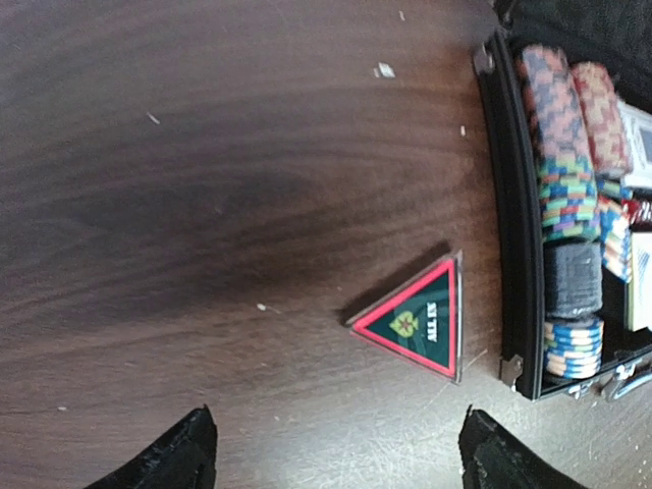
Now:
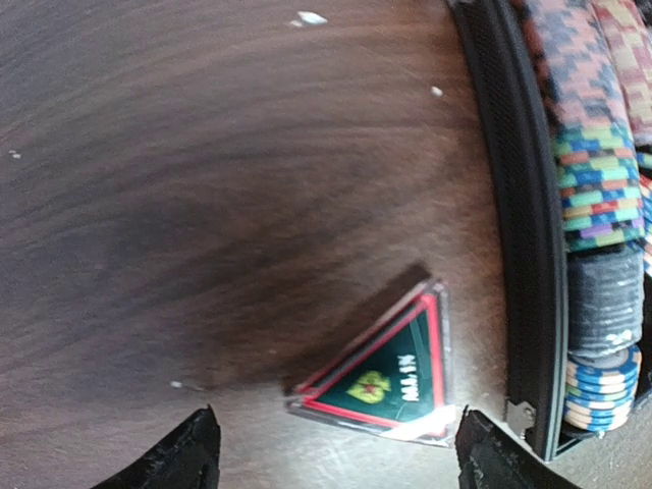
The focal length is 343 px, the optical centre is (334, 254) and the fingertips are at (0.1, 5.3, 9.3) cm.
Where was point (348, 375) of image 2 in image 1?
[390, 312]
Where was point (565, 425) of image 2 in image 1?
[546, 373]
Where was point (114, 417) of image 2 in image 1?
[198, 333]
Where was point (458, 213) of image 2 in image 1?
[471, 212]
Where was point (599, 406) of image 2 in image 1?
[572, 356]
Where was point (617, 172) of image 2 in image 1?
[579, 188]
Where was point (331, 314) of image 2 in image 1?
[383, 267]
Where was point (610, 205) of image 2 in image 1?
[573, 208]
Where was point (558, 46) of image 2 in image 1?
[545, 106]
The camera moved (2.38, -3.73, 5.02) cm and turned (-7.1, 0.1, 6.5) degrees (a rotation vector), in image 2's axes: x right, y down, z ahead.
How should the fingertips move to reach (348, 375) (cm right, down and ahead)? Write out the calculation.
Same point in image 1: (390, 312)
Lens distortion: small
With the camera's turn undone = (390, 312) rotated by (7.1, -0.1, -6.5) degrees = (392, 262)
Shift in y = 262 − 375 = -113 px
Pixels from centre = 262 − 254 = 8 px
Depth = (focal length × move down − pixels from centre × move ahead) ÷ shift = (343 × (-3.73) − 8 × 5.02) ÷ (-113) = (-1279.39 − 40.16) ÷ (-113) = -1319.55 ÷ (-113) = 11.7 cm
Right of the camera ≈ 0.5 cm
Down from the camera ≈ 4.3 cm
From the fingertips = (right, down, depth) − fingertips = (0.5, 4.3, 11.7) − (0.1, 5.3, 9.3) = (0.4, -1.0, 2.4) cm
Between the fingers? no
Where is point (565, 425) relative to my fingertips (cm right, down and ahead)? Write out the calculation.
Same point in image 1: (546, 373)
Lens distortion: too large to triangulate
Estimated depth ≈ 10.3 cm
Right of the camera ≈ 9.1 cm
Down from the camera ≈ 6.7 cm
From the fingertips = (right, down, depth) − fingertips = (9.1, 6.7, 10.3) − (0.1, 5.3, 9.3) = (9.0, 1.4, 1.0) cm
Between the fingers? no
